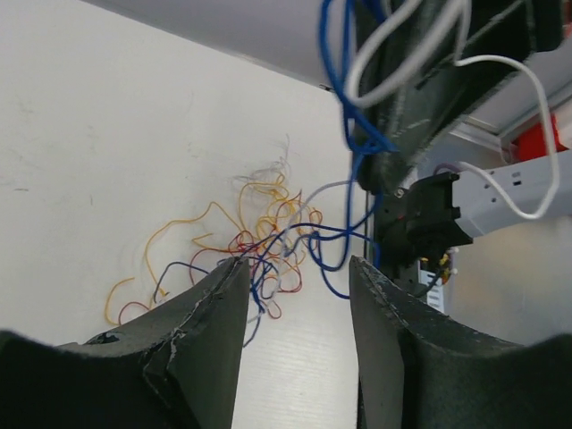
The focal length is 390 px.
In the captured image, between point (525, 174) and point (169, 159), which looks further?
point (169, 159)

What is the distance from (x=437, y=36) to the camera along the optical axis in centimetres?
12.5

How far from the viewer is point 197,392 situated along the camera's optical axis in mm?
78

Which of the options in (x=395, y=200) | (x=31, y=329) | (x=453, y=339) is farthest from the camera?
(x=395, y=200)

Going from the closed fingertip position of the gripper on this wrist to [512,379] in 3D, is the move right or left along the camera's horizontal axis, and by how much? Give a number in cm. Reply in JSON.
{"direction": "right", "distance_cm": 1.9}

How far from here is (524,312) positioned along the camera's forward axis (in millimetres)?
592

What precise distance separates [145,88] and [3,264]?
0.884 feet

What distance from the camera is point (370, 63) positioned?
125mm

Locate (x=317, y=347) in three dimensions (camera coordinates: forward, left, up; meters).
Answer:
(0.462, -0.038, -0.159)

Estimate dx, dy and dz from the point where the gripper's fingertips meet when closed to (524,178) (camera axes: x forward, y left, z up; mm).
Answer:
(230, -235, 56)

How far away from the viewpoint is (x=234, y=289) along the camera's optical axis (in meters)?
0.116

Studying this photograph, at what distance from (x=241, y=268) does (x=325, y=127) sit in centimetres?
50.3

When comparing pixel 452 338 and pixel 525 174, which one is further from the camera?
pixel 525 174

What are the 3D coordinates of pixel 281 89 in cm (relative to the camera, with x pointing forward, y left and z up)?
(60.0, 0.6, 19.2)

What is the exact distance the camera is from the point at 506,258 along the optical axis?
2.043ft

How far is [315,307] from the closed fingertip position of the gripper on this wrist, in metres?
0.347

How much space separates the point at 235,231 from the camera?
485mm

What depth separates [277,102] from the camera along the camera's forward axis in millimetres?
588

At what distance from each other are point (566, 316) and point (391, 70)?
69.6cm

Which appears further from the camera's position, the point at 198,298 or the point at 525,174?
the point at 525,174

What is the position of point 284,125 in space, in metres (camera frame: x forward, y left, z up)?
(0.575, 0.002, 0.131)

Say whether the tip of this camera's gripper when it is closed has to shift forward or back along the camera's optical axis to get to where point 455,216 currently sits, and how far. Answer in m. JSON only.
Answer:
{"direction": "forward", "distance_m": 0.264}

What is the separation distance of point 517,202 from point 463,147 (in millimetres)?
346

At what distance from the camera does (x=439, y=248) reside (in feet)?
1.524

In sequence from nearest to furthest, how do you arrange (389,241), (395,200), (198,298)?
1. (198,298)
2. (389,241)
3. (395,200)

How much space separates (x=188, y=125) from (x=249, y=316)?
0.262 meters

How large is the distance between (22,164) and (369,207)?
0.436 meters
